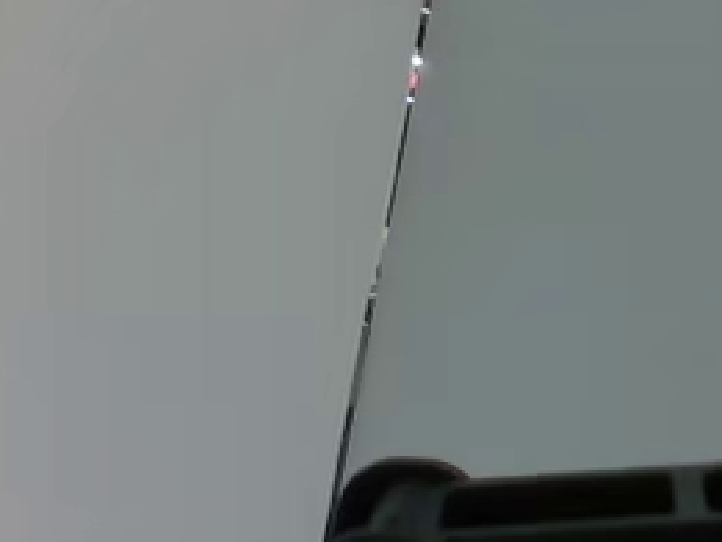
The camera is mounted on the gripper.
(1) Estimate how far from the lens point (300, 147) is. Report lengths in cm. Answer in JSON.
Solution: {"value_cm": 84.9}
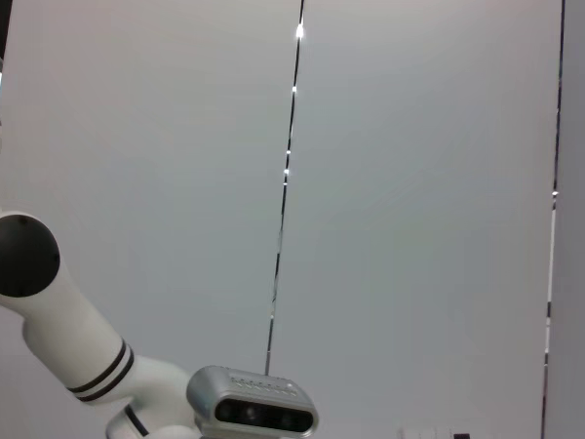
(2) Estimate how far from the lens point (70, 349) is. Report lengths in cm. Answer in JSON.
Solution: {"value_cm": 47.6}
